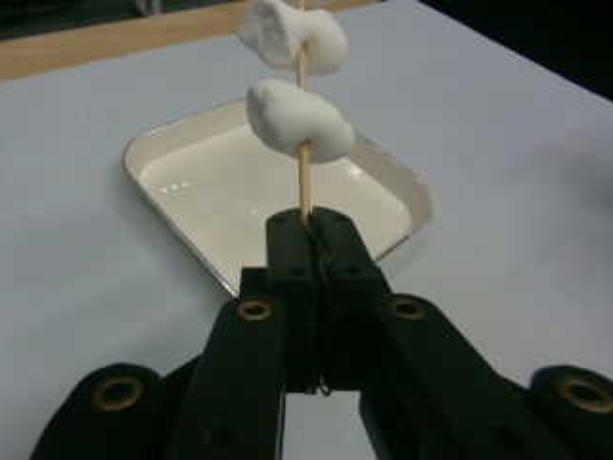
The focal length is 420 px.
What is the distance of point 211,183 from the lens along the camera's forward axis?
0.848ft

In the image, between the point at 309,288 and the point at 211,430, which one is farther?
the point at 309,288

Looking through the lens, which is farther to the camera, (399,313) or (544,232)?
(544,232)

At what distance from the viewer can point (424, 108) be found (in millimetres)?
376

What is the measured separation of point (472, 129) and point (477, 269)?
157 mm

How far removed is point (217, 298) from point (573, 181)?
0.986 feet

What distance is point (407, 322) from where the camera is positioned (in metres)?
0.071

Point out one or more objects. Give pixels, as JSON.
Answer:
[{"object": "skewer", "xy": [301, 177]}]

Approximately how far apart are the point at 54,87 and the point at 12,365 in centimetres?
21.4

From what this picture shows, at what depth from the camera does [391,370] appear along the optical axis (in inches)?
2.57

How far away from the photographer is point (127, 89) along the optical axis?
30.6cm

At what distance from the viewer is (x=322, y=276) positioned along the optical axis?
8.3 cm

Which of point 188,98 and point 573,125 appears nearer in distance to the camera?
point 188,98

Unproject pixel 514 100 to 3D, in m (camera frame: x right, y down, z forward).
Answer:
(0.199, -0.125, 0.420)

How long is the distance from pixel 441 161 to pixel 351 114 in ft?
0.266

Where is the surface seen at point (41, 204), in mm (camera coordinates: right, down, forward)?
(-150, -15, 221)

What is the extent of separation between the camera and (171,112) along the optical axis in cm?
29.9

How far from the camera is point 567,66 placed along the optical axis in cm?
74.7
